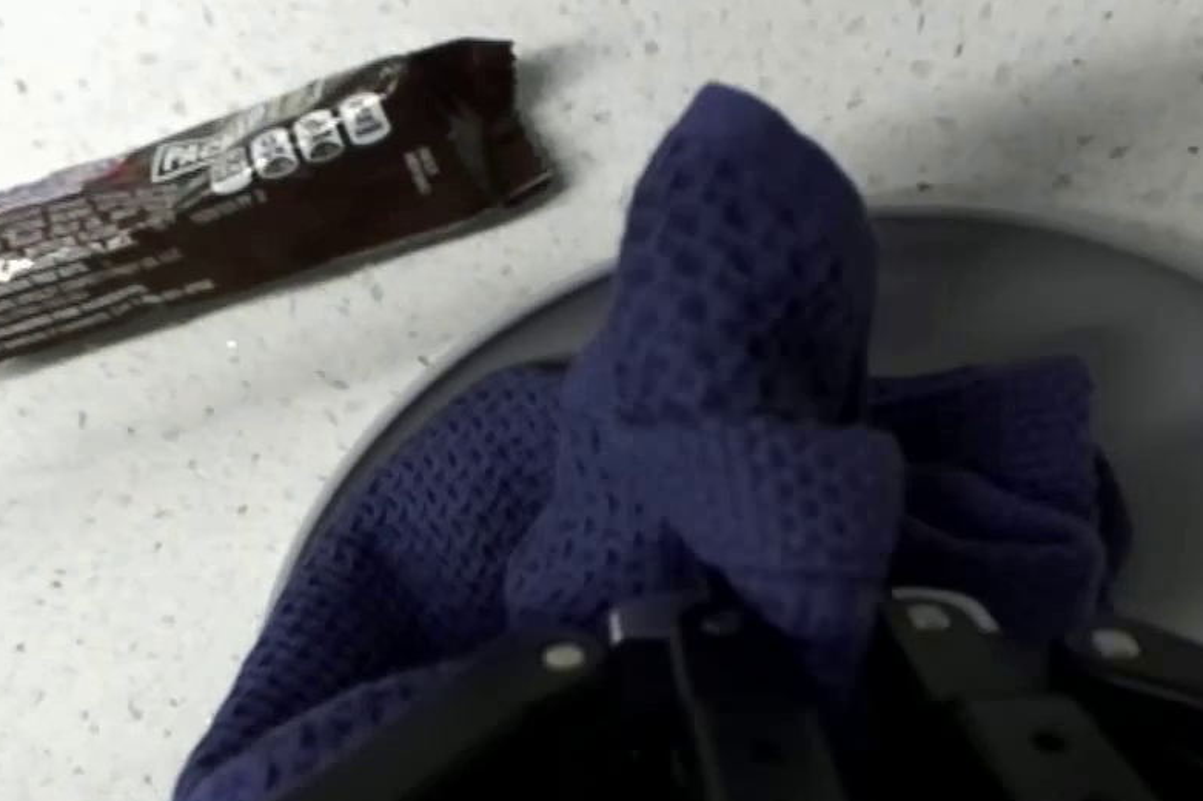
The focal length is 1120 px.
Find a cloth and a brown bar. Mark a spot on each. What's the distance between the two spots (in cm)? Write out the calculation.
Cloth: at (713, 453), depth ≈ 12.8 cm
Brown bar: at (379, 156), depth ≈ 19.3 cm
Difference in the image plane ≈ 7.0 cm
Depth difference = 19.3 - 12.8 = 6.5 cm
Total distance = √(difference in the image plane² + depth difference²) = √(7.0² + 6.5²) = 9.6 cm
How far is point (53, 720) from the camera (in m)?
0.277
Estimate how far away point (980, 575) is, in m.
0.151
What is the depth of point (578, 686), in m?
0.114
